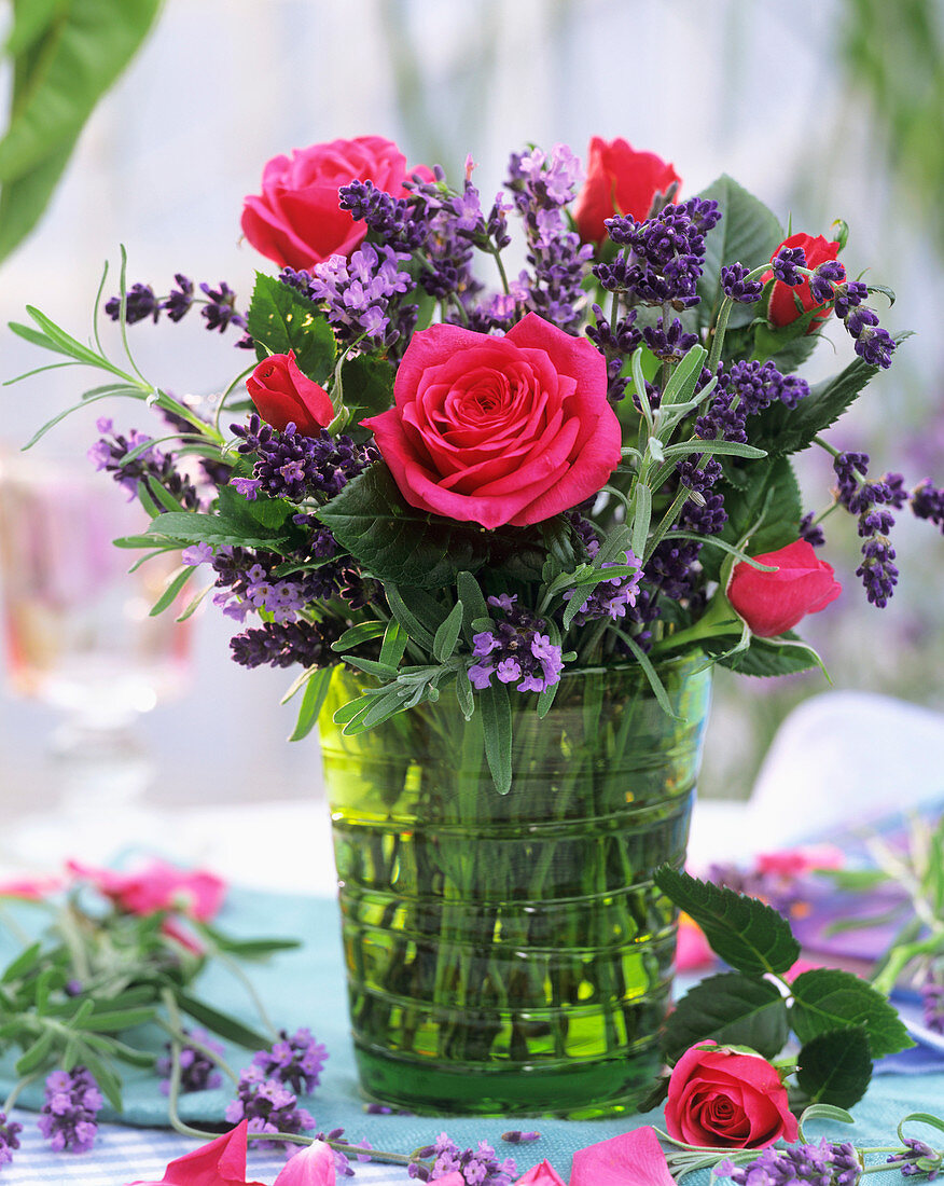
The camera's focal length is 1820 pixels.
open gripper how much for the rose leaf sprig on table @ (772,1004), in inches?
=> Something like 2.3 inches.
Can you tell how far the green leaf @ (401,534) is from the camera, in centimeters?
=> I'd estimate 43.2 centimeters.
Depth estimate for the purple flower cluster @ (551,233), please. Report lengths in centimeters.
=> 47.0 centimeters, roughly.
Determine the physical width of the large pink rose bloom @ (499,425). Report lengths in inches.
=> Something like 2.3 inches.
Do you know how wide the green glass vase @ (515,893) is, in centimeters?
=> Just about 9.1 centimeters.
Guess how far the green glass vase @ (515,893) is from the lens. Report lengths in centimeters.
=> It's about 46.9 centimeters away.
